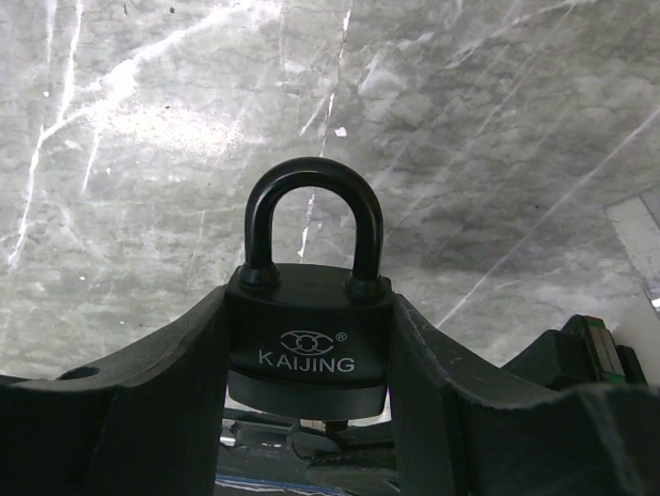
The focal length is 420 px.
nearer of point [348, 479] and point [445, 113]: point [348, 479]
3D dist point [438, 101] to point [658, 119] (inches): 5.0
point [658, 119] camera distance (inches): 9.2
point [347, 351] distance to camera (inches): 5.1
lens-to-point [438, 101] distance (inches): 9.1
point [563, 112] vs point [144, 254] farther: point [144, 254]
